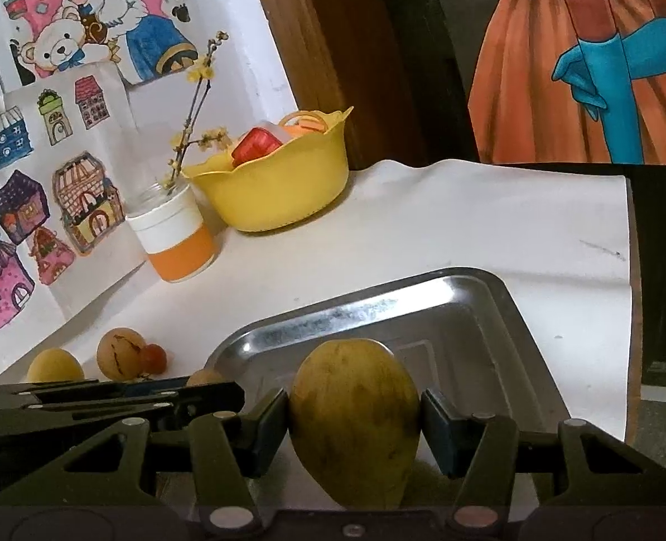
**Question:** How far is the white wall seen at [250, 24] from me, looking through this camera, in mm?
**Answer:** Somewhere near 545 millimeters.

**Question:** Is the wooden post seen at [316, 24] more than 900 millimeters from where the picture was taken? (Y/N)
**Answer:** N

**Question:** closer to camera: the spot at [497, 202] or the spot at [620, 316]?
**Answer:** The spot at [620, 316], it seems.

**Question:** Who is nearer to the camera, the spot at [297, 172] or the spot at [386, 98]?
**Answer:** Pretty sure it's the spot at [297, 172].

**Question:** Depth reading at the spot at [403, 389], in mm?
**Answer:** Close to 131 millimeters.

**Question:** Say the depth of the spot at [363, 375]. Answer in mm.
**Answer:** The spot at [363, 375] sits about 129 millimeters away.

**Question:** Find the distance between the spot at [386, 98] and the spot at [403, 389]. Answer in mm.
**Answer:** approx 595 millimeters

